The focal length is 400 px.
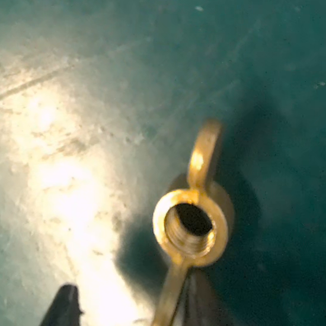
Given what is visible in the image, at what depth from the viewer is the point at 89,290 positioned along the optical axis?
0.386 feet

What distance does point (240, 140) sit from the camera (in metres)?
0.103

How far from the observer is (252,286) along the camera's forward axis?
0.108m

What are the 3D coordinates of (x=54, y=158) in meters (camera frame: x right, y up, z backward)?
(-0.032, 0.002, -0.114)

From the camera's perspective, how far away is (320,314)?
0.346ft

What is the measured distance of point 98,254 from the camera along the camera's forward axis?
11.6 centimetres

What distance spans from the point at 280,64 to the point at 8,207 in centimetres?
8.6

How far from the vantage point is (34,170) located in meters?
0.116

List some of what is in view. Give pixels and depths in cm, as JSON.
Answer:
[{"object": "brass wing nut", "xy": [191, 222], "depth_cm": 10.5}]

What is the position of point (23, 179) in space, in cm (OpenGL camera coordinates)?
(-4.2, -0.4, -11.7)

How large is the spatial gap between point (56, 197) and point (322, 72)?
0.077 metres

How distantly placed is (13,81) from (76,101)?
0.021 meters

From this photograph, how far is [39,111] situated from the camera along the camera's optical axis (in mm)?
113

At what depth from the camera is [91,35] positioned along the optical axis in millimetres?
106
